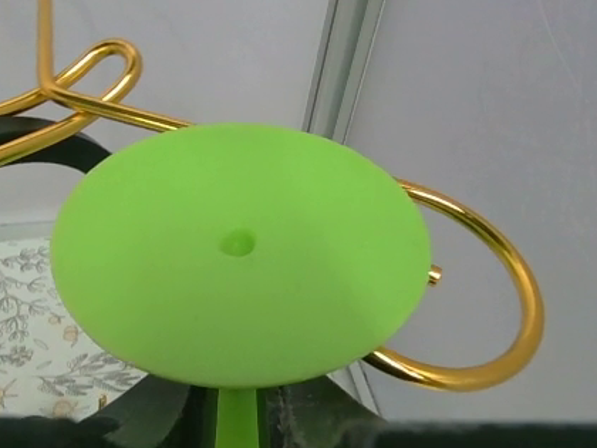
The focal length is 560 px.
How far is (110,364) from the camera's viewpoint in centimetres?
39.2

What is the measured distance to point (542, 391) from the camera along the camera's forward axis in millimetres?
289

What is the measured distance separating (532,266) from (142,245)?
24.1cm

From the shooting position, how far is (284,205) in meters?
0.117

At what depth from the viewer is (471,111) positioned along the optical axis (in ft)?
1.084

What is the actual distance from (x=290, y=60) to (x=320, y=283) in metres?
0.389

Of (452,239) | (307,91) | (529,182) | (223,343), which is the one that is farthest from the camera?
(307,91)

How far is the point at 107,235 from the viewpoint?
0.103 metres

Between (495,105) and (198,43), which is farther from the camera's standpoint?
(198,43)

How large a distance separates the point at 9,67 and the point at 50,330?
19.8 centimetres

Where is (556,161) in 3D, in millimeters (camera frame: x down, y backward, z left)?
(-29, -274, -120)

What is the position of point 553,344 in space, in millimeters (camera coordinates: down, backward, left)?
(60, -282, -124)

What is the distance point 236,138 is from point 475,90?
22.8cm

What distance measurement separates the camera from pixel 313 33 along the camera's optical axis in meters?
0.451

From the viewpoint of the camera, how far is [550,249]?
0.917 ft

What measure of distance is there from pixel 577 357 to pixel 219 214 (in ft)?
0.731

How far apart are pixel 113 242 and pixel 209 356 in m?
0.030

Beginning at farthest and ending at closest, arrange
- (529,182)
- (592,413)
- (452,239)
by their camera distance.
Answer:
(452,239), (529,182), (592,413)

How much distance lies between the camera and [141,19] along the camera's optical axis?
401 mm

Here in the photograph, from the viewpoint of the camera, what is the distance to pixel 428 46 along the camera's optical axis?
0.365 m

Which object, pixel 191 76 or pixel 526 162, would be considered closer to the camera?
pixel 526 162

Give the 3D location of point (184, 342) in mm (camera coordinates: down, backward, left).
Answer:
(19, -88, 19)

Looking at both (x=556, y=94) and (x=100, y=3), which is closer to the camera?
(x=556, y=94)
